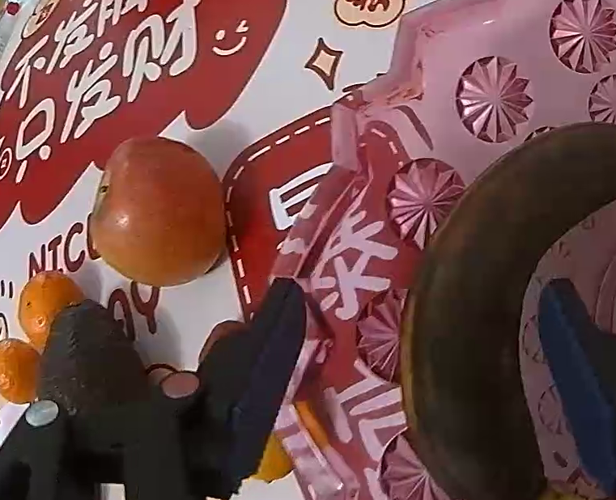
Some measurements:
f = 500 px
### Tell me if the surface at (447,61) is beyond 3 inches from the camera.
yes

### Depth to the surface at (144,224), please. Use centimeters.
20.6 centimeters

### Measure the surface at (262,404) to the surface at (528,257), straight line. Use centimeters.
8.0 centimeters

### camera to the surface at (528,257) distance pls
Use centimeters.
12.5 centimeters

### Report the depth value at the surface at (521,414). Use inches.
4.7 inches

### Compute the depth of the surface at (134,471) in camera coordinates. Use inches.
2.6 inches

